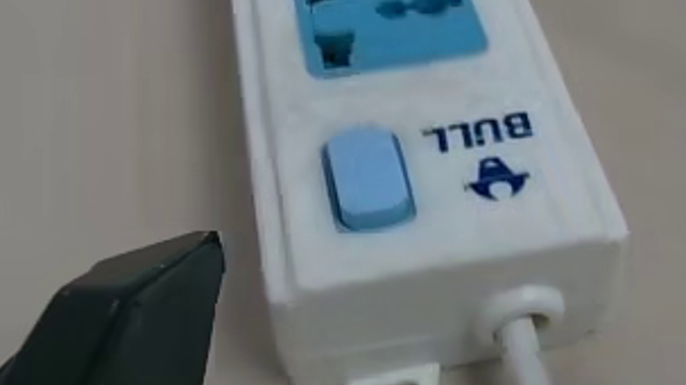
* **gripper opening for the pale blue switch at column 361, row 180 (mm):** 13
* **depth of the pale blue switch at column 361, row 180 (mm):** 139
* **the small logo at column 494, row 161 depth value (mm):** 144
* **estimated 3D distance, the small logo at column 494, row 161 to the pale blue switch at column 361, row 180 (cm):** 2
